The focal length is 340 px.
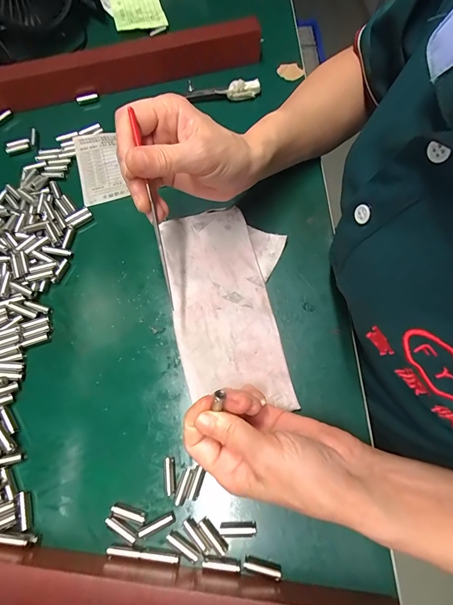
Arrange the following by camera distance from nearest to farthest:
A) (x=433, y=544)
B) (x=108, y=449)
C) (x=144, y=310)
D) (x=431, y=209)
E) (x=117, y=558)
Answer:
(x=431, y=209), (x=433, y=544), (x=117, y=558), (x=108, y=449), (x=144, y=310)

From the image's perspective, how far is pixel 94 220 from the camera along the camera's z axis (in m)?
0.34

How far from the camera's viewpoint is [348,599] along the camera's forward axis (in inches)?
8.40

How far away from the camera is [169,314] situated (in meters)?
0.30

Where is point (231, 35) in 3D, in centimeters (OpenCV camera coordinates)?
(0.6, -30.8, 39.0)

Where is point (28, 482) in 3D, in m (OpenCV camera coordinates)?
(-0.149, 0.135, 0.254)

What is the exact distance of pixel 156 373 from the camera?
0.28m

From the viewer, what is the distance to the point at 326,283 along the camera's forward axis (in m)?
0.30

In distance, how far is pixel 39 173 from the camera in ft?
1.20

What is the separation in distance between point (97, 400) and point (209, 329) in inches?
4.24

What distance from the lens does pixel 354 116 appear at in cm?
32.7

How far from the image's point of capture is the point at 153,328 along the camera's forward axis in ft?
0.97

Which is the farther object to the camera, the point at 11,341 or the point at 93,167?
the point at 93,167

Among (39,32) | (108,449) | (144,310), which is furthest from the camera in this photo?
(39,32)

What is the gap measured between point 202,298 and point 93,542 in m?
0.20

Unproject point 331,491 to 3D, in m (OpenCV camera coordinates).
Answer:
(0.057, 0.103, 0.184)

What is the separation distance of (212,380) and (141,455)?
0.08m

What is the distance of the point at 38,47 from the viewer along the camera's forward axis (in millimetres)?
449

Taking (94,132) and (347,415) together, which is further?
(94,132)

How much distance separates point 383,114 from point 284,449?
21.1 centimetres

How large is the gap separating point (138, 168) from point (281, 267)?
152 mm

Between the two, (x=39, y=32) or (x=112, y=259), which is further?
(x=39, y=32)

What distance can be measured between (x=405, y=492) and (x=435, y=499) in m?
0.02
